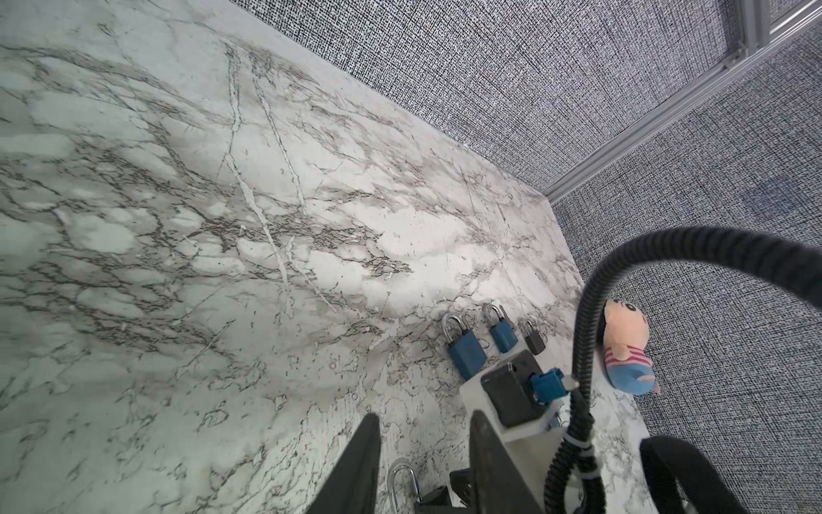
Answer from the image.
- How far to go forward till I'm level with the mid blue lock at pixel (466,352)? (in inches) Roughly is fine. Number only.
= 8
- The gripper needs to line up with the mid blue lock at pixel (466,352); what side-to-side move does that take? (in inches) Roughly is fine. Number only. Count left as positive.
= -2
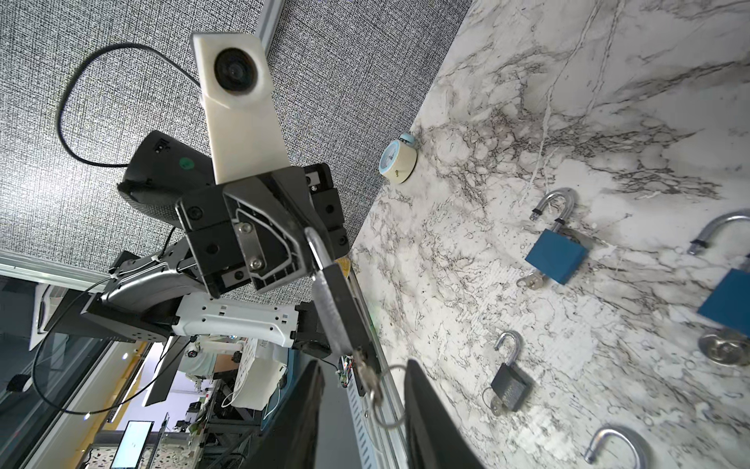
- How far to go forward till I'm level with the grey padlock at pixel (511,388)? (in inches) Roughly is fine. Number only.
= 4
- The gripper needs to line up with the grey padlock at pixel (511,388); what side-to-side move does that take? (in inches) Roughly is fine. Number only. Positive means left.
= -6
